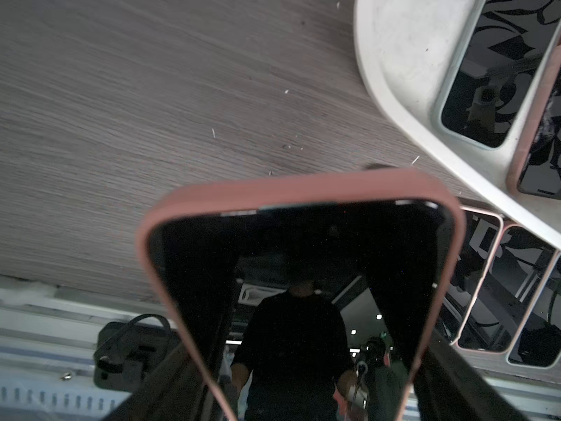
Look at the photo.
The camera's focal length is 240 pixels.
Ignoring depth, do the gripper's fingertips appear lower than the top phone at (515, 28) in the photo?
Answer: Yes.
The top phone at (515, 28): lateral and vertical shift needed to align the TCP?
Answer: Right 170 mm, up 121 mm.
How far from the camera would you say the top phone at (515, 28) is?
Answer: Approximately 192 mm.
